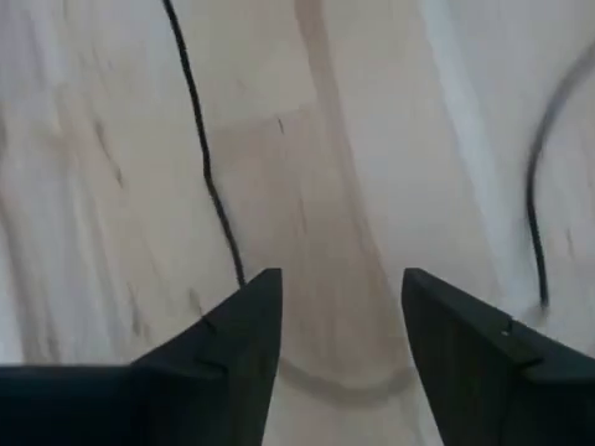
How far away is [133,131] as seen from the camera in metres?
0.145

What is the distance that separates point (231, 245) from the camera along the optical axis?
0.141 metres

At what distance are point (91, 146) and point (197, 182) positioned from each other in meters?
0.041

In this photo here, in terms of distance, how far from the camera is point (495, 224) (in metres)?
0.138

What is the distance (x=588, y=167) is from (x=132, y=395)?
15.9cm

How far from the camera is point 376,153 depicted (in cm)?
14.1

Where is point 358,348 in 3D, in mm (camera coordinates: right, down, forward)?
(21, 43, 138)

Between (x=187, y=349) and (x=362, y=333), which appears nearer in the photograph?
(x=187, y=349)

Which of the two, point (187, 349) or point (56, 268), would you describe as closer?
point (187, 349)

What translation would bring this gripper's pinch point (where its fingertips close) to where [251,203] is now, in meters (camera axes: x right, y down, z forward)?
(-0.030, -0.025, 0.033)

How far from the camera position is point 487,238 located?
13.7 cm

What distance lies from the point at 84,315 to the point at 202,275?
44mm

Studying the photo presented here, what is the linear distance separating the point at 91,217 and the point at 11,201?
0.030 meters

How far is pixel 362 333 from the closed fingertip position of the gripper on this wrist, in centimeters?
3.7

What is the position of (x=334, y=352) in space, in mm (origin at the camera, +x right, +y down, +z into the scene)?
(13, 45, 138)

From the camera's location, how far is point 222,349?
0.206 ft

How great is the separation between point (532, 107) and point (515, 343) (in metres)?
0.108

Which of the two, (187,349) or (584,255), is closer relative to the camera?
(187,349)

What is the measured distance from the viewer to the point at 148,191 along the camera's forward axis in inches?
5.66

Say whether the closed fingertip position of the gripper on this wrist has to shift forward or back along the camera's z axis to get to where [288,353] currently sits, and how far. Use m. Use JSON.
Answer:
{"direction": "forward", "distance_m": 0.030}

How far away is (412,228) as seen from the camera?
139mm

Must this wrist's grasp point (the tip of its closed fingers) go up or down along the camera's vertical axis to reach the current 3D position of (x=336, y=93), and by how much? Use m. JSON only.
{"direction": "up", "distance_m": 0.064}

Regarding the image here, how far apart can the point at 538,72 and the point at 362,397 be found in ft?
0.428

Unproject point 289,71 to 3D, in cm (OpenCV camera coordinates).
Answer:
(-0.3, -5.5, 14.3)

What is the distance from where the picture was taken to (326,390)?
138 millimetres
